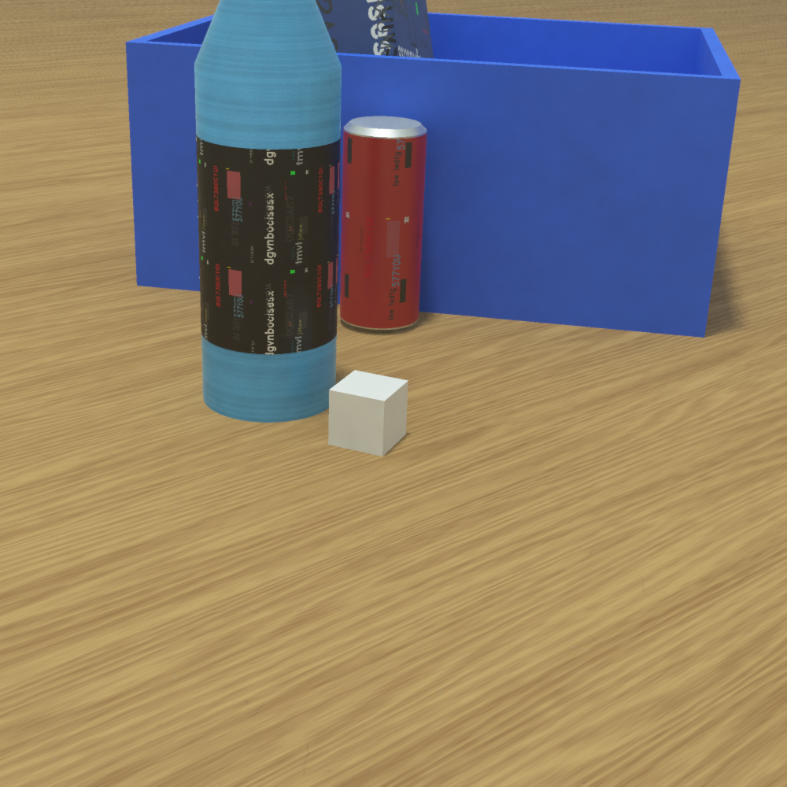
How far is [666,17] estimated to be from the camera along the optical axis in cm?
283.7

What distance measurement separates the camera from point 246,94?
2.009 ft

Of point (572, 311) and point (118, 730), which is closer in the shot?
point (118, 730)

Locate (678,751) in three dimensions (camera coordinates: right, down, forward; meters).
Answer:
(0.100, 0.125, 0.434)

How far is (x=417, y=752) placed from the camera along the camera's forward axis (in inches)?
16.87

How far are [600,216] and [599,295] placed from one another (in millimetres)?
55

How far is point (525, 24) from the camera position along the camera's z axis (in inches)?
41.60

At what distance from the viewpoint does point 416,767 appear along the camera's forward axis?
1.382 feet

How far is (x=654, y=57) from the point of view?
3.438ft

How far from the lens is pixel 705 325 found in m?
0.830

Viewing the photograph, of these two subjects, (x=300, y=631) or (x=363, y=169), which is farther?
(x=363, y=169)

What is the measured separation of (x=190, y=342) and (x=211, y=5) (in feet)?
6.990

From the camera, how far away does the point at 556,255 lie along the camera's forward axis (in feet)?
2.724

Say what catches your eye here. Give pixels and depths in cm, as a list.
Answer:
- can (382, 223): 78.5 cm

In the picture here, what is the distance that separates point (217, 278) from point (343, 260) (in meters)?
0.168

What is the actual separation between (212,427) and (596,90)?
32.9 centimetres

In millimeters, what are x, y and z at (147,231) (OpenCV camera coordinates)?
(-174, -114, 876)

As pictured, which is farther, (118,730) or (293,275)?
(293,275)
